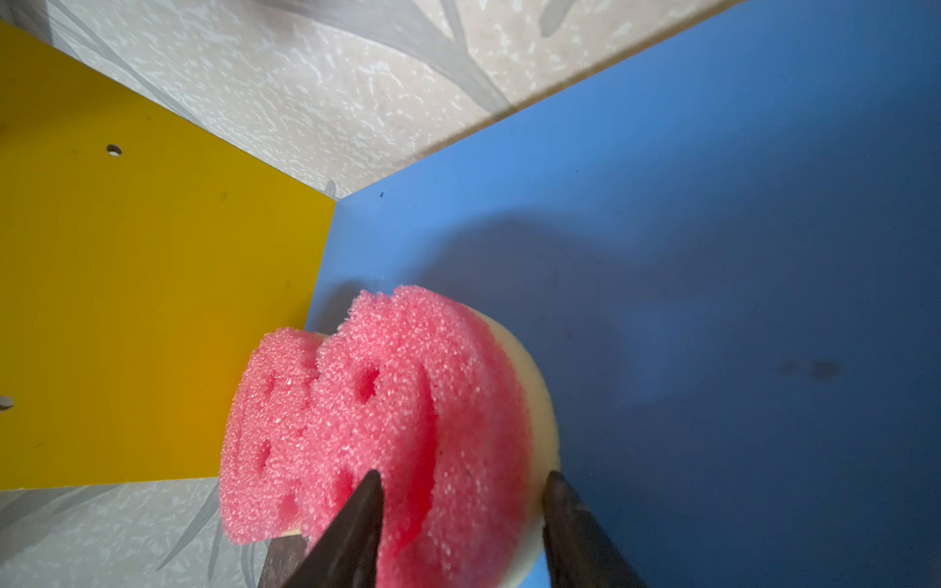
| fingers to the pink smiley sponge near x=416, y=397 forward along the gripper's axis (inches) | 0.7 |
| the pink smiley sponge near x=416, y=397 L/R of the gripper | left |
